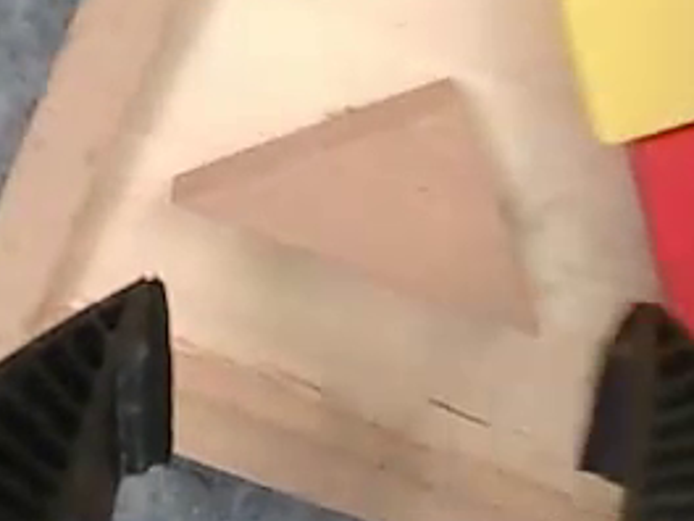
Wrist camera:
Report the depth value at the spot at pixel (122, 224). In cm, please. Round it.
~14 cm
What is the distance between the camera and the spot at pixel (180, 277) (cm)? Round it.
~15 cm
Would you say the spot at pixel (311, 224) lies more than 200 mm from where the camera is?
no
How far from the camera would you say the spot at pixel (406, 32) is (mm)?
~131 mm
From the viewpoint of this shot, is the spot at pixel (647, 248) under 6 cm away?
no
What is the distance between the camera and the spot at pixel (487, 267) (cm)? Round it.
~14 cm
